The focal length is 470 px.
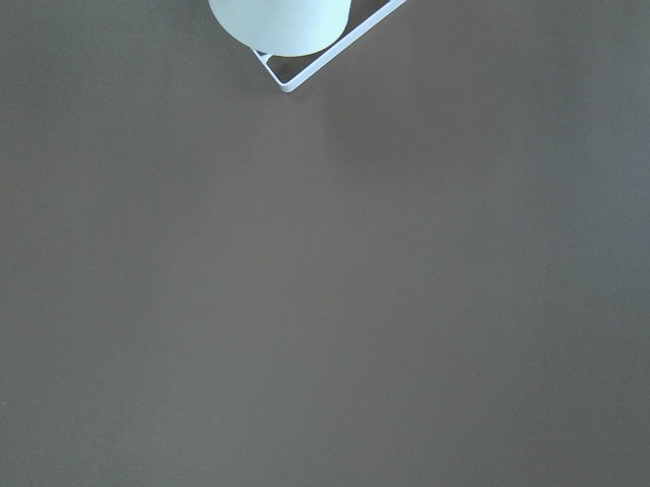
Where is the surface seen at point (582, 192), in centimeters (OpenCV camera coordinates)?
(16.4, -3.5, 30.2)

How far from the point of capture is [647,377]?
30.0 centimetres

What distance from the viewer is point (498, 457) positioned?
306 millimetres

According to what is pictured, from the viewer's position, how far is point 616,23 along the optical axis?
299 mm

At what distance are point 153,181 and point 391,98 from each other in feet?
0.549

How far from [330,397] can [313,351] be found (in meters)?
0.032

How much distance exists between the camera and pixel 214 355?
12.50 inches

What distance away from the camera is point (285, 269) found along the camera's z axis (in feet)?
1.029

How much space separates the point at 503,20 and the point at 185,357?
0.999 feet

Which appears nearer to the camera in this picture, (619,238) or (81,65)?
(619,238)

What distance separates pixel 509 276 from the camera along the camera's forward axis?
1.002 ft

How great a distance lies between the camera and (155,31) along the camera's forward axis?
31.8 centimetres

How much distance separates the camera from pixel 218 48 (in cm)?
31.5

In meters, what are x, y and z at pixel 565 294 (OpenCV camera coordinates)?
(0.154, 0.031, 0.304)

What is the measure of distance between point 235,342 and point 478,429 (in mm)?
169

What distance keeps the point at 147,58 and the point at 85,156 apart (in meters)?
0.079

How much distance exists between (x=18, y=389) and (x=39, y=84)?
0.211 metres

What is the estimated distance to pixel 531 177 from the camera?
304 millimetres

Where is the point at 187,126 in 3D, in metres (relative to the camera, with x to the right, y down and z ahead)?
(-0.093, -0.081, 0.317)
